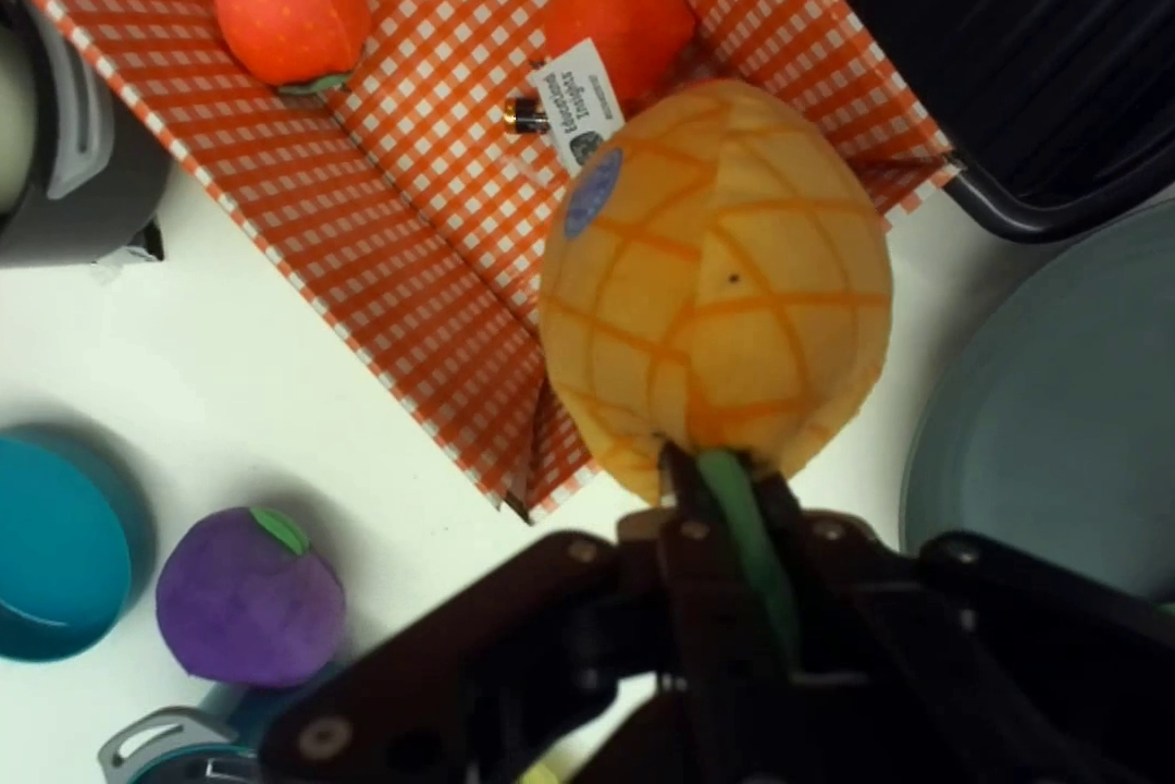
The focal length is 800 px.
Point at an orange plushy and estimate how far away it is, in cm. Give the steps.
Pixel: (297, 39)
Endpoints: (227, 43), (363, 43)
Apparent span = 363 − 227 = 136 px
Actual span ≈ 4.8 cm
Depth = focal length × actual span ÷ apparent span = 800 × 4.8 ÷ 136 = 28.2 cm
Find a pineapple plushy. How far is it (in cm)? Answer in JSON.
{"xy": [714, 303], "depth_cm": 14.3}
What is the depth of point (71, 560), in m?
0.389
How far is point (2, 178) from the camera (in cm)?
29.1
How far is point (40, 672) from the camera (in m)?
0.414
